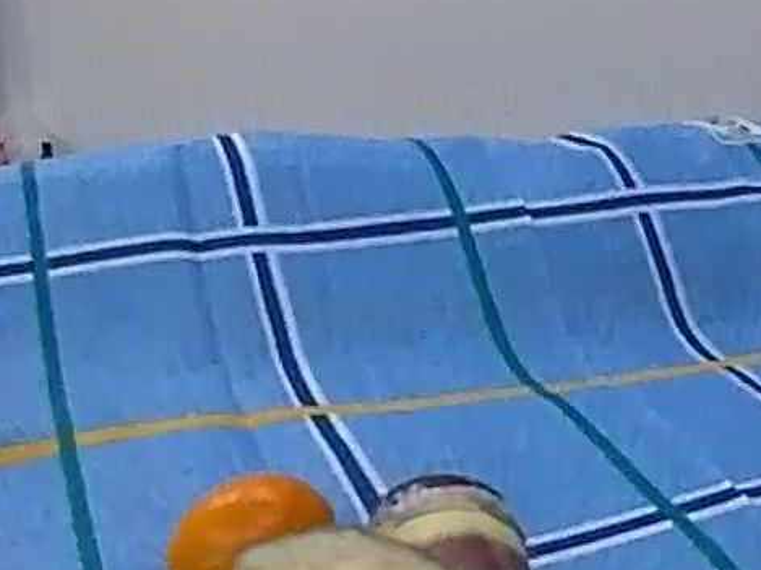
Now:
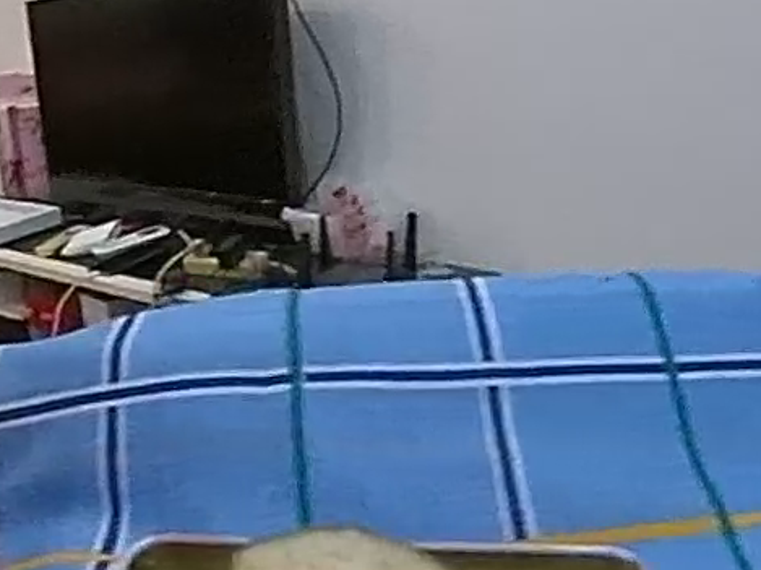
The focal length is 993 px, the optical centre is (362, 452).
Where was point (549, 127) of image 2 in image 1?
[185, 39]
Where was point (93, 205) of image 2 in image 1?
out of view
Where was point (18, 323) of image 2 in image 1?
out of view
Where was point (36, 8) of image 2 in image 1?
out of view
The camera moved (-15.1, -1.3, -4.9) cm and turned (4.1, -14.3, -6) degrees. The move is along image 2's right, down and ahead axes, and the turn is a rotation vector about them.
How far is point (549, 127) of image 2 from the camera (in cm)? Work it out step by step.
Same point in image 1: (185, 39)
Lens distortion: too large to triangulate
Depth ≈ 154.5 cm
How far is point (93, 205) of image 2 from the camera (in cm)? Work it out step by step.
Same point in image 1: out of view, so can't triangulate
Depth ≈ 212.5 cm
